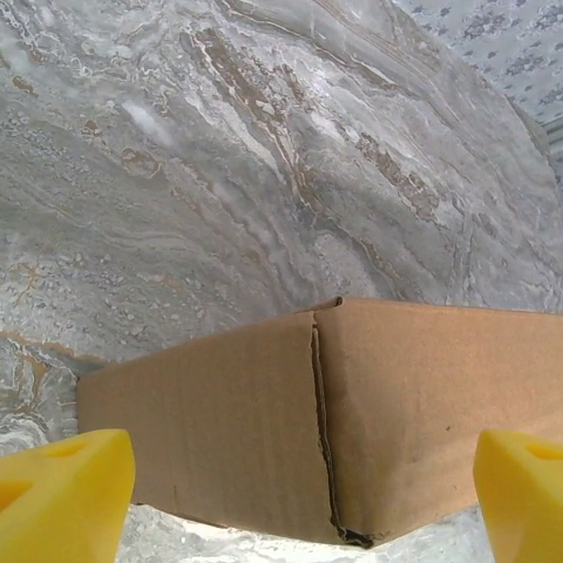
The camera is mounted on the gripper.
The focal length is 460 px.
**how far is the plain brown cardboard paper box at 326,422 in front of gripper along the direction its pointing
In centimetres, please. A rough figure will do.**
Around 1 cm to go.

